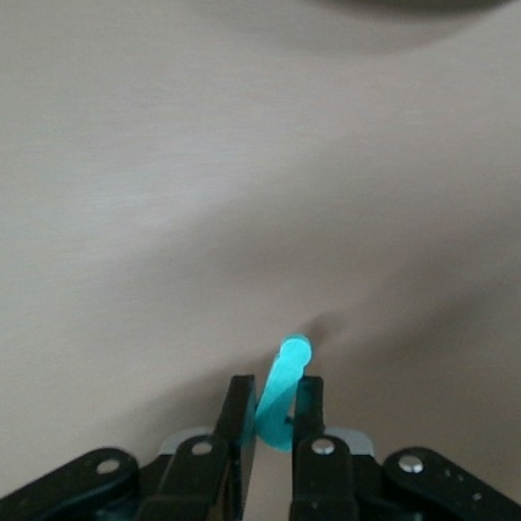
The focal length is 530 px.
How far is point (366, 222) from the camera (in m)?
0.194
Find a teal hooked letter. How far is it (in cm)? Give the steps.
Location: (278, 399)
Opposite edges: (269, 445), (295, 335)
Size in pixels = sqrt((295 - 269)**2 + (445 - 335)**2) = 113 px
True size ~ 3.1 cm
Distance = focal length * true size / size in pixels = 530 * 3.1 / 113 = 14.5 cm
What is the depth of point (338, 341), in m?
0.193
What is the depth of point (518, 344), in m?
0.197
